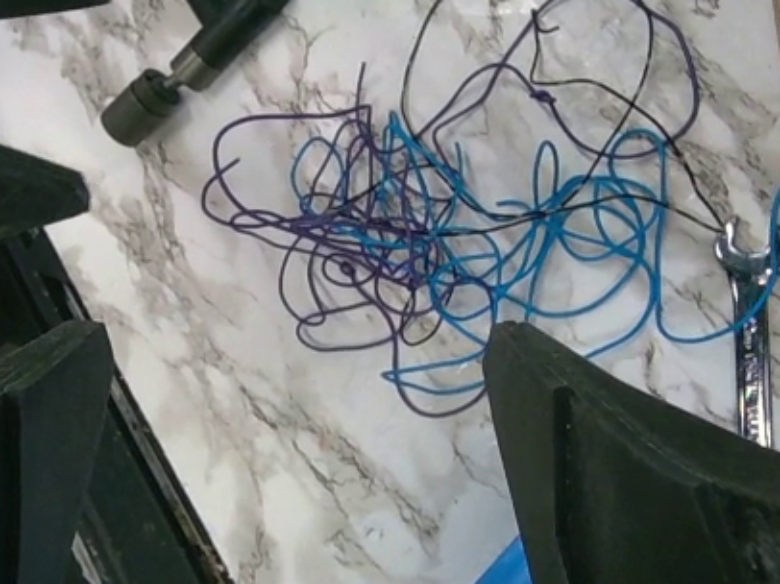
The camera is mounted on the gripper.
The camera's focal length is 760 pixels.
When the gripper slides sideways to push the wrench near column 750, row 269, which side of the gripper trails, right or left, from the camera's view?
Answer:
left
Where would the wrench near column 750, row 269 land, bottom or top, once the image is given a quarter-turn clockwise?
Answer:
bottom
